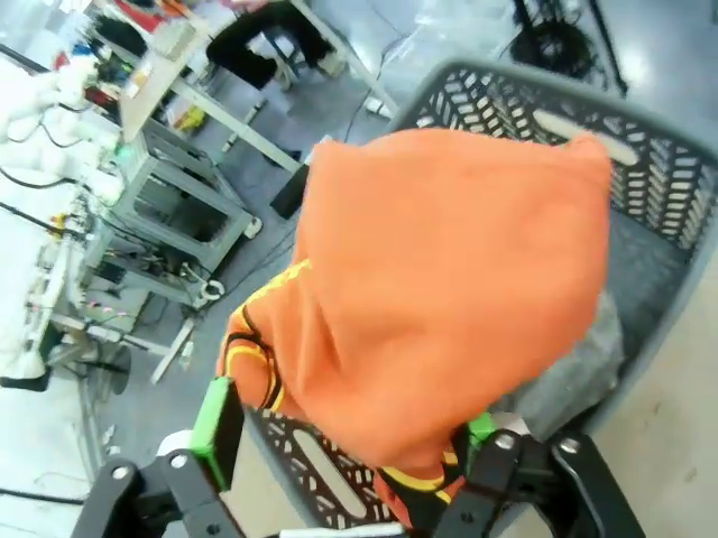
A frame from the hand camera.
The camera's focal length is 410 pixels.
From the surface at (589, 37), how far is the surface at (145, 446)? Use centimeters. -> Close to 315.8 cm.
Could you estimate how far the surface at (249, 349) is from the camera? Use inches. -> About 7.1 in from the camera.
